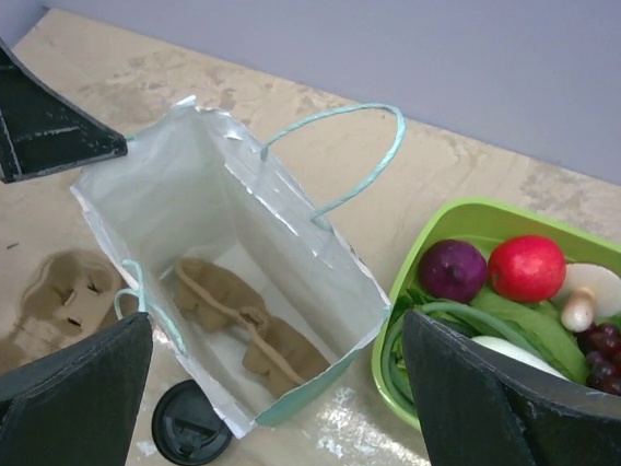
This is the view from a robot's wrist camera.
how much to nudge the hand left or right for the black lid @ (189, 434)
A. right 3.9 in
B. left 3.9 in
B. left 3.9 in
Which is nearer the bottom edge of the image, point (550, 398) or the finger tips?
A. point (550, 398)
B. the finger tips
A. point (550, 398)
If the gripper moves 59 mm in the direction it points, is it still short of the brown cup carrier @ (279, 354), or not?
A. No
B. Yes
B. Yes
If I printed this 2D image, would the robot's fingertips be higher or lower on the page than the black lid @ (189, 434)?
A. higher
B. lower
A. higher
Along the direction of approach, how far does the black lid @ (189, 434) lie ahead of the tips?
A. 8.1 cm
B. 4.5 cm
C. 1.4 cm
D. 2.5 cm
A. 8.1 cm
